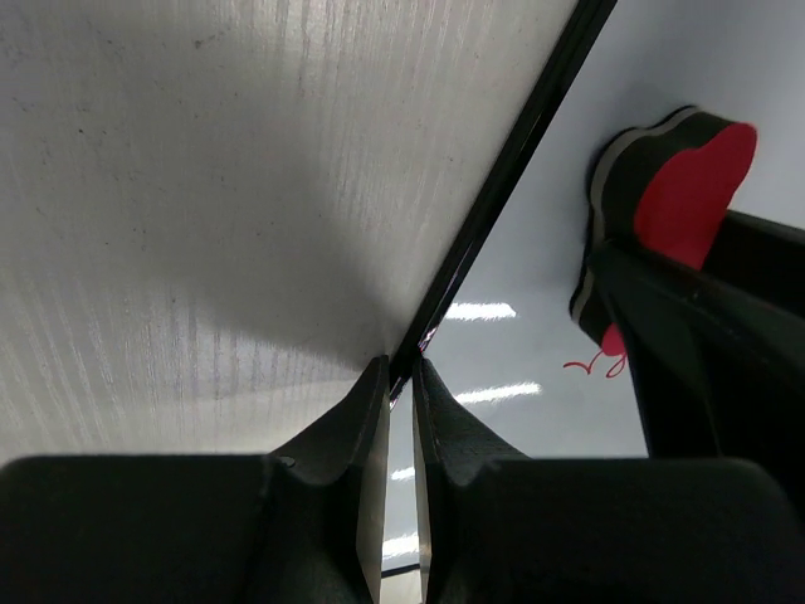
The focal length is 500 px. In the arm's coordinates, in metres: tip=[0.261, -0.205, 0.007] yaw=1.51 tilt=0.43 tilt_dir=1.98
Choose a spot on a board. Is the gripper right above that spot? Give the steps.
Board: pixel (742, 76)
Where the gripper would land: (400, 366)
Offset right in the picture: about 0.092 m
Offset up in the picture: about 0.075 m
Picture right, in the arm's axes = (cos(yaw), sin(yaw)) = (cos(1.51), sin(1.51)) = (0.061, 0.998)
Picture up, in the arm's axes = (-sin(yaw), cos(yaw)) = (-0.998, 0.061)
Move = offset right * picture right + offset up * picture up = 0.092 * (0.061, 0.998) + 0.075 * (-0.998, 0.061) = (-0.069, 0.096) m
New position = tip + move = (0.261, -0.205) + (-0.069, 0.096) = (0.192, -0.109) m
Length of the move = sqrt((-0.069)^2 + 0.096^2) = 0.118 m
Lined up (within 0.02 m)? 0.118 >= 0.02, so no
